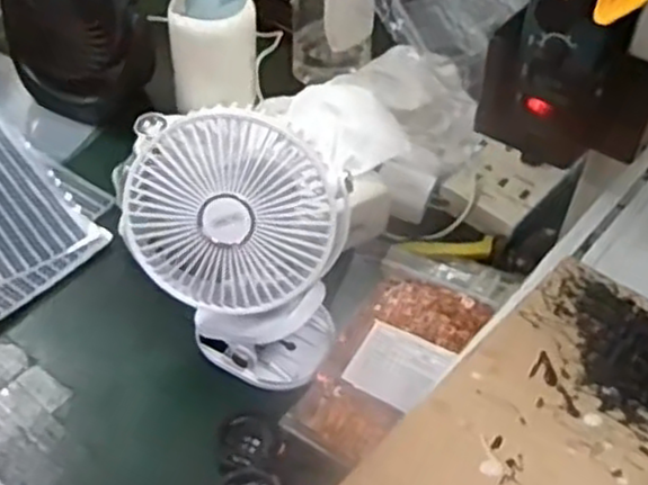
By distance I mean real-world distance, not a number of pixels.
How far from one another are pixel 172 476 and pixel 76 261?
0.220 metres

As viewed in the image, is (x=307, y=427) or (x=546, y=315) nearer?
(x=546, y=315)

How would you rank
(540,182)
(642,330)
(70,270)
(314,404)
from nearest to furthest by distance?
(642,330)
(314,404)
(70,270)
(540,182)

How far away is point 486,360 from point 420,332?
0.168 m

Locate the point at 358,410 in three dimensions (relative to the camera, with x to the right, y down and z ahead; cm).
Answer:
(2.5, 12.3, 60.3)

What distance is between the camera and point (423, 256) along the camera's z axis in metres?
0.695

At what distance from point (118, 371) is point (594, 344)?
1.152ft

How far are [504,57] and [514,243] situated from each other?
0.191m

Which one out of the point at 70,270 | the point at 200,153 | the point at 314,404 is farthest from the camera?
the point at 70,270

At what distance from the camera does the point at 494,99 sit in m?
0.603

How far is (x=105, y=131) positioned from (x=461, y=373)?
507 mm

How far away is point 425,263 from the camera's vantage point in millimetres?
693

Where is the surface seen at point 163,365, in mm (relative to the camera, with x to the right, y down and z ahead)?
(-127, 98, 638)

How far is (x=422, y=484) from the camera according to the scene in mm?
420

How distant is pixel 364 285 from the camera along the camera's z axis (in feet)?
2.353

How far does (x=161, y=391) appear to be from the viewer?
0.623m

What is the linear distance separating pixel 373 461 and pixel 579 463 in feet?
0.345

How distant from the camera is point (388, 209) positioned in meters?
0.711

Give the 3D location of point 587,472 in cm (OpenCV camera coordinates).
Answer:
(13.3, 11.7, 42.9)

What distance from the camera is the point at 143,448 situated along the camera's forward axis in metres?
0.589

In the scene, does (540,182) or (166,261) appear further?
(540,182)

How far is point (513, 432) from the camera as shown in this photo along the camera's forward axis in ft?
1.452

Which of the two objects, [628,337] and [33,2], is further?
[33,2]
